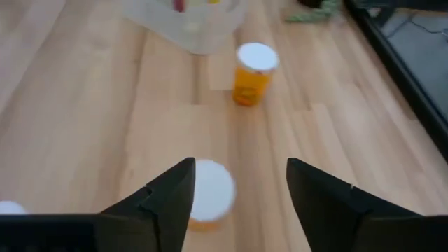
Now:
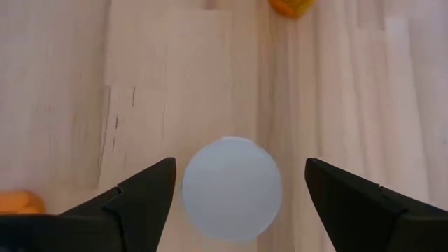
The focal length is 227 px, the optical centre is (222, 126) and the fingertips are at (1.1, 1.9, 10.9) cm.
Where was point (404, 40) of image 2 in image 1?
[326, 116]
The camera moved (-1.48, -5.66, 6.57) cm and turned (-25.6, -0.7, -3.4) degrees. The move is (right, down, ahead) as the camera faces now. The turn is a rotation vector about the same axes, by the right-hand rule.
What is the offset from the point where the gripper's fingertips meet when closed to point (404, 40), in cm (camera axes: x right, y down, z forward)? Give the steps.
In image 1: (326, 116)
Lens distortion: small
With the camera's turn undone = (326, 116) rotated by (25.6, 0.7, 3.4) degrees = (347, 12)
Shift in x = 347 - 404 = -57 px
Pixels from centre = 347 - 222 = 125 px
Depth = (focal length * move right - pixels from centre * move ahead) / shift = (227 * (-1.48) - 125 * 6.57) / (-57) = (-335.96 - 821.25) / (-57) = -1157.21 / (-57) = 20.3 cm
Right of the camera: about 16.5 cm
Down from the camera: about -7.9 cm
Offset = (right, down, depth) - fingertips = (16.5, -7.9, 20.3) - (1.1, 1.9, 10.9) = (15.4, -9.8, 9.4) cm
Would the fingertips close on that exact spot? no
